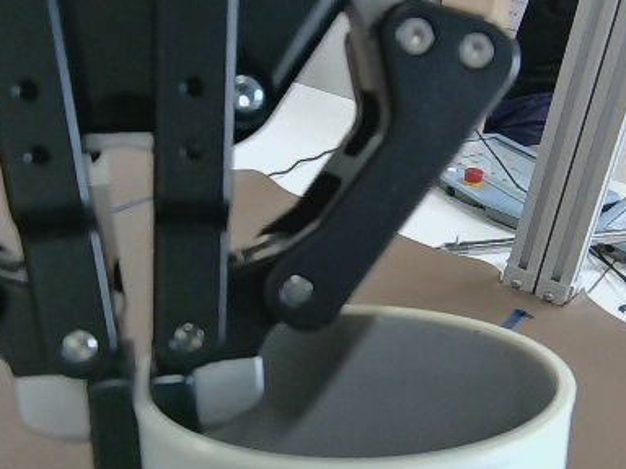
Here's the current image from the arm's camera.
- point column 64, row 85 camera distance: 106 millimeters
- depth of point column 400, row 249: 769 millimeters
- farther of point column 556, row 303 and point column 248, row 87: Point column 556, row 303
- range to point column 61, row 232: 113 millimeters
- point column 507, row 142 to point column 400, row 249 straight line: 667 millimeters
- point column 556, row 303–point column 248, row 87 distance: 630 millimeters
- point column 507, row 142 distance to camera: 1356 millimeters
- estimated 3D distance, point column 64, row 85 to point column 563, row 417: 86 millimeters
